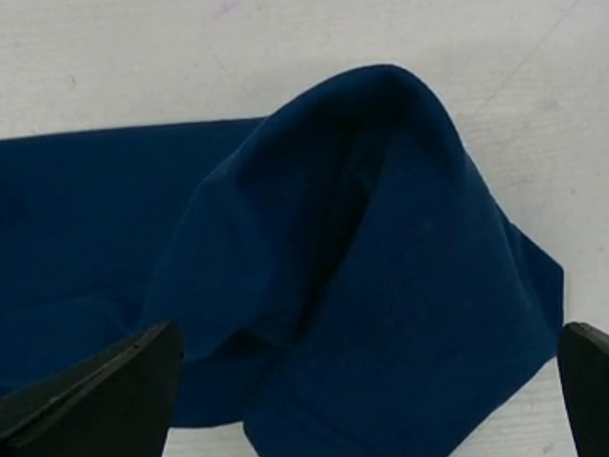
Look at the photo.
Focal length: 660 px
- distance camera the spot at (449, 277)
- By my estimate, the spot at (449, 277) is 24.0 centimeters from the camera.
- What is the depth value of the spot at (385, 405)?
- Relative to the camera, the spot at (385, 405) sits at a depth of 26.8 centimeters.
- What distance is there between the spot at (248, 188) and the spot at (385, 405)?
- The distance of the spot at (248, 188) from the spot at (385, 405) is about 11.4 centimeters.
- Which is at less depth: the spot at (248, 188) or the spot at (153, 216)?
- Comparing the spot at (248, 188) and the spot at (153, 216), the smaller distance from the camera belongs to the spot at (248, 188).
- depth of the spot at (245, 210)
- Relative to the camera, the spot at (245, 210) sits at a depth of 21.3 centimeters.
